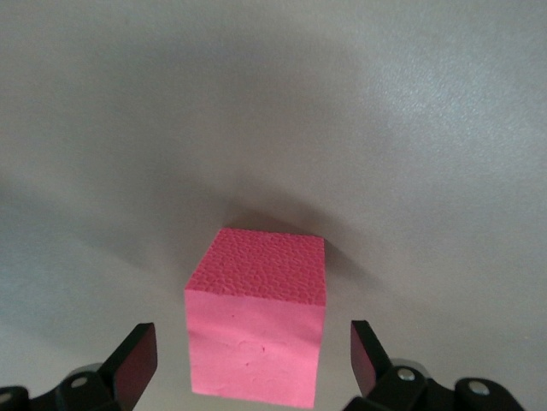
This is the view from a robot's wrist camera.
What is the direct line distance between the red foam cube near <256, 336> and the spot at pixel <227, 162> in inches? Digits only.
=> 3.5
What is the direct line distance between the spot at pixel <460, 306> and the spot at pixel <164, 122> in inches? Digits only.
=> 7.7
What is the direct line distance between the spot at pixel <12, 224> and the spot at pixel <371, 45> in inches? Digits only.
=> 9.2
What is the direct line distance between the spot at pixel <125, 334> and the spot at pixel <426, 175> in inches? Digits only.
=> 8.6
